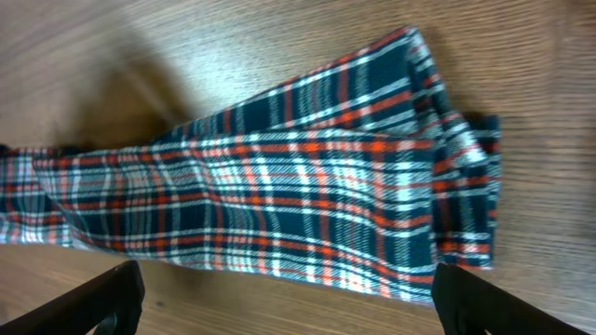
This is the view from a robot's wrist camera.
Within 0.4 inches, is the end effector aimed at the plaid garment seen at (326, 186)?
1) No
2) Yes
1)
So how far away from us is the plaid garment seen at (326, 186) in this picture?
1) 6.8 inches
2) 4.1 inches
1)
